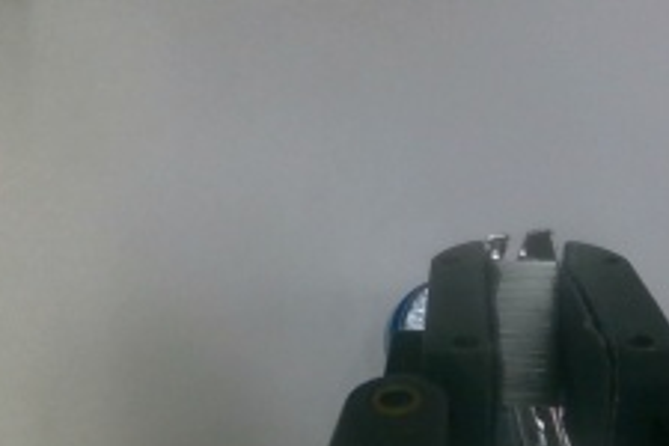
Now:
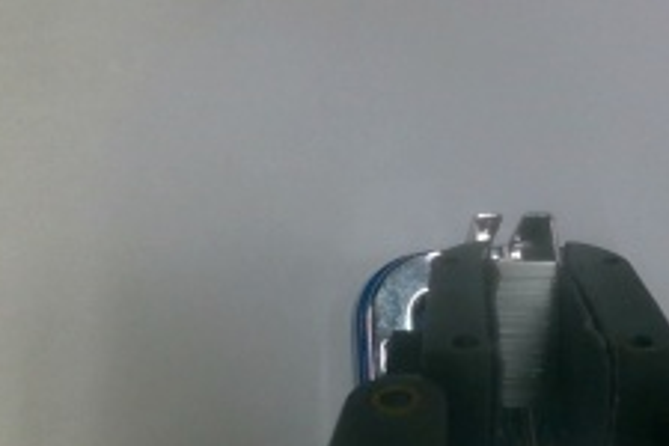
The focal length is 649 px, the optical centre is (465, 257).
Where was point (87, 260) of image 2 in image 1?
[147, 316]
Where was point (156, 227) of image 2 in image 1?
[203, 282]
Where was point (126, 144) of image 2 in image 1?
[168, 212]
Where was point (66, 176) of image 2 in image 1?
[120, 246]
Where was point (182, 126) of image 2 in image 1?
[216, 191]
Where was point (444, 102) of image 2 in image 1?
[443, 147]
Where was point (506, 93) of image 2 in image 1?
[497, 133]
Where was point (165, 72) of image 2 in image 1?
[195, 147]
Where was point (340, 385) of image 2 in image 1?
hidden
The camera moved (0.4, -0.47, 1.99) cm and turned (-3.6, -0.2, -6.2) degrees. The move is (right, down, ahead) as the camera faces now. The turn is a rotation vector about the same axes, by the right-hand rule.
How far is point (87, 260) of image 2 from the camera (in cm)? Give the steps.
Same point in image 1: (147, 316)
Lens distortion: small
Corrected for the turn = (147, 316) rotated by (3.6, 0.2, 6.2) degrees = (148, 241)
Disparity in x = 148 - 87 = 61 px
Pixels from centre = 148 - 465 = -317 px
Depth = (focal length · move right - pixels from centre · move ahead) / disparity = (649 · 0.4 - (-317) · 1.99) / 61 = (259.6 - (-630.83)) / 61 = 890.43 / 61 = 14.6 cm
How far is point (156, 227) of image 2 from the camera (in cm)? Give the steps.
Same point in image 1: (203, 282)
Lens distortion: small
Corrected for the turn = (203, 282) rotated by (3.6, 0.2, 6.2) degrees = (206, 213)
Disparity in x = 206 - 156 = 50 px
Pixels from centre = 206 - 465 = -259 px
Depth = (focal length · move right - pixels from centre · move ahead) / disparity = (649 · 0.4 - (-259) · 1.99) / 50 = (259.6 - (-515.41)) / 50 = 775.01 / 50 = 15.5 cm
